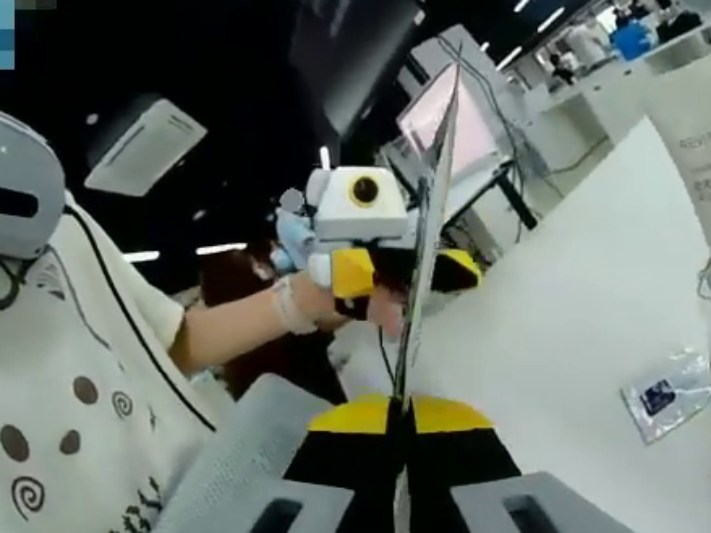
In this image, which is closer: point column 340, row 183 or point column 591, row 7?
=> Point column 340, row 183.
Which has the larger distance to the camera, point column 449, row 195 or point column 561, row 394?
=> Point column 449, row 195.
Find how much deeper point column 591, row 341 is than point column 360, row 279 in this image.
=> About 6.2 cm.
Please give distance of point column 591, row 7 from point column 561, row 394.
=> About 548.0 cm.
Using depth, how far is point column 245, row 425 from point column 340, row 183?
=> About 21.9 cm.
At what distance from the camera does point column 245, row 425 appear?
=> About 25.1 cm.
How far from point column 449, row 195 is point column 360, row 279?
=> About 61.1 cm.
